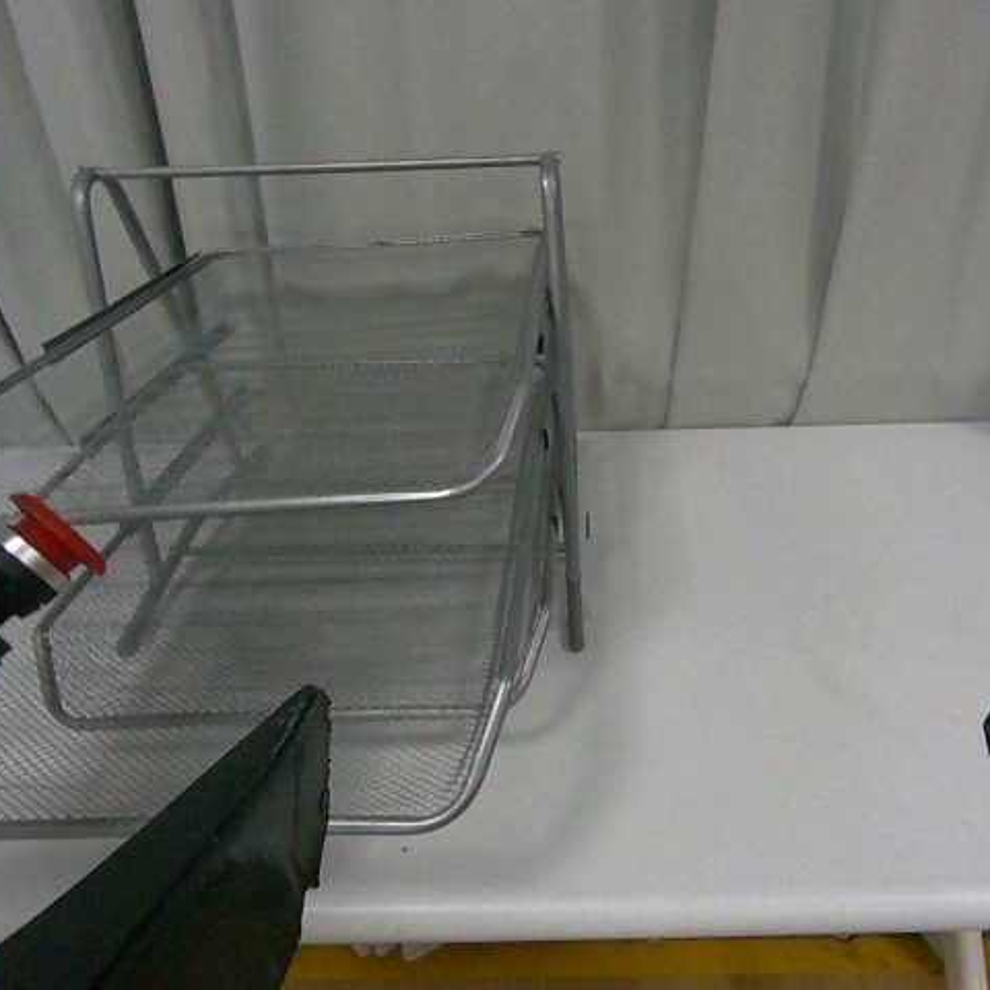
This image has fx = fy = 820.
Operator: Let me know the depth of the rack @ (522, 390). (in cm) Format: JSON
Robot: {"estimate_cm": 35.6}
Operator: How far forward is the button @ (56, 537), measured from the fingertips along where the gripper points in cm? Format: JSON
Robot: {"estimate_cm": 17.1}
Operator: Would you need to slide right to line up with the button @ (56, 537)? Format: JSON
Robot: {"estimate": false}
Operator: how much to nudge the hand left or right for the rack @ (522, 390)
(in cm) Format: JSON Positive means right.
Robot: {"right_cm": -2.8}
